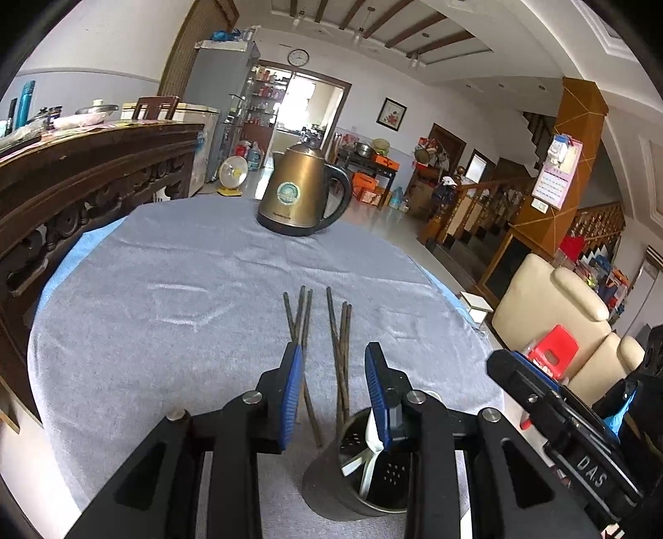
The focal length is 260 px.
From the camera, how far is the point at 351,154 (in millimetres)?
3736

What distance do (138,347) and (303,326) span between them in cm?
22.3

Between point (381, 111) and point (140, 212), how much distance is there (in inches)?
189.21

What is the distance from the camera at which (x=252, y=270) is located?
0.422 m

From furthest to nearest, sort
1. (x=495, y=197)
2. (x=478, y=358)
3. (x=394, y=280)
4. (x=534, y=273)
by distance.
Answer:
(x=495, y=197)
(x=534, y=273)
(x=394, y=280)
(x=478, y=358)

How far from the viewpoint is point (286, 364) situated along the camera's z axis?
0.342 ft

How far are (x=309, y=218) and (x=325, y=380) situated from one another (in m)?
0.408

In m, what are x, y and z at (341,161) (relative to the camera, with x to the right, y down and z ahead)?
(0.178, -2.128, 4.058)

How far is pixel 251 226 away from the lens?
565 mm

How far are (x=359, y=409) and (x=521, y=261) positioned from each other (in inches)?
90.60

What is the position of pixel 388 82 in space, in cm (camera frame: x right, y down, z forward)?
(105.9, -374.4, 353.6)

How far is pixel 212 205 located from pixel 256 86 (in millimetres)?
4353

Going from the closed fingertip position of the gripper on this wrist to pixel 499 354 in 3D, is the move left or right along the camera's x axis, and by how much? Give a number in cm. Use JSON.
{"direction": "right", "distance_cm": 9.6}

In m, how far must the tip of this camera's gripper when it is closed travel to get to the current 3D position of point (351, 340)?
0.240

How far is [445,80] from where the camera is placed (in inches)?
117.61

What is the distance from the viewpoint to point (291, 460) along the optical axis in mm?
194

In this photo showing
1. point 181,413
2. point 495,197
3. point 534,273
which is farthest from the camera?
point 495,197

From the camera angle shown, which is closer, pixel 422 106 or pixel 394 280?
pixel 394 280

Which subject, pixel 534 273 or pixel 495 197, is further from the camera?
pixel 495 197

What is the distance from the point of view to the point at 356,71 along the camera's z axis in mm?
3368

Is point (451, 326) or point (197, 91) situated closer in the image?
point (451, 326)

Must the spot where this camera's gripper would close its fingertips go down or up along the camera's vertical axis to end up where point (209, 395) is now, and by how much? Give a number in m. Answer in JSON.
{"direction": "down", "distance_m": 0.078}

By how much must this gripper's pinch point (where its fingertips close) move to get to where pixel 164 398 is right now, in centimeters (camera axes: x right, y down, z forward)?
(-16.4, 7.7, 6.3)

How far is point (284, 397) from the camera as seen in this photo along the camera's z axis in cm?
8.5

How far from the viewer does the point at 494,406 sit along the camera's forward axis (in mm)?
327

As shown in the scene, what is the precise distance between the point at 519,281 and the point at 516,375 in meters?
1.995

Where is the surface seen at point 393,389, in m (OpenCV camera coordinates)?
(0.023, 0.038, 0.084)
